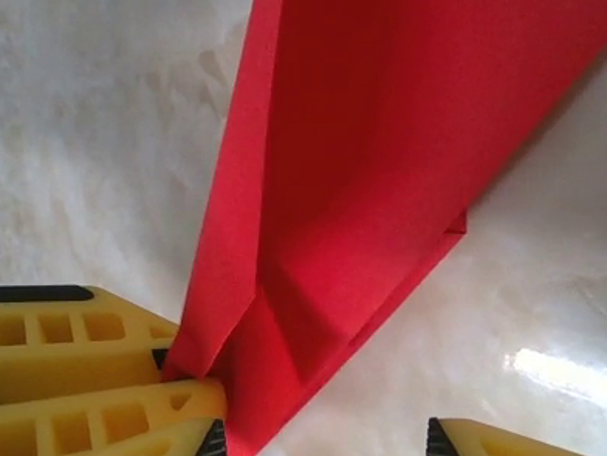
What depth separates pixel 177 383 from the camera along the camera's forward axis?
153 mm

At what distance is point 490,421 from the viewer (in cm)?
12.7

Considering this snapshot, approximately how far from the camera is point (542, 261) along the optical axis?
0.363ft

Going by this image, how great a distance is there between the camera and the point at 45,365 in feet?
0.49

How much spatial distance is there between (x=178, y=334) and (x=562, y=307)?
3.34 inches

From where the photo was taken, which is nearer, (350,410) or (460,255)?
(460,255)

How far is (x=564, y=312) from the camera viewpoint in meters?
0.11

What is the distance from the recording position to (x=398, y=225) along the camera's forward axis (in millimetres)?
128

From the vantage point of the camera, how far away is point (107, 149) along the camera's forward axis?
250mm

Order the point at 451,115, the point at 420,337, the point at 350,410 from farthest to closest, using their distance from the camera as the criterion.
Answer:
the point at 350,410 > the point at 420,337 > the point at 451,115

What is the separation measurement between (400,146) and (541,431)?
6.3 centimetres

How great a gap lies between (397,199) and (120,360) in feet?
0.27

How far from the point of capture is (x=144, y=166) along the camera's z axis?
0.23 metres

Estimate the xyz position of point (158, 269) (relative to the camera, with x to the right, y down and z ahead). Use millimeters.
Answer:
(-55, 16, 234)

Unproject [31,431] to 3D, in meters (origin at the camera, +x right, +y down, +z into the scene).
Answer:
(-0.059, 0.044, 0.133)

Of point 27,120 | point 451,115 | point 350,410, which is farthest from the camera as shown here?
point 27,120

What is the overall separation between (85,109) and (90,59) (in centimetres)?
2.3

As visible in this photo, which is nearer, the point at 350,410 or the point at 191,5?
the point at 350,410

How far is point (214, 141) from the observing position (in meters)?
0.19

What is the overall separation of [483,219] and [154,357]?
9.2 centimetres

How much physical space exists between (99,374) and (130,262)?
4.00 inches

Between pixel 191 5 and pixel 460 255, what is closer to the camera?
pixel 460 255

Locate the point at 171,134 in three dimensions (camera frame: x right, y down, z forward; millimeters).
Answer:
(-45, -32, 207)
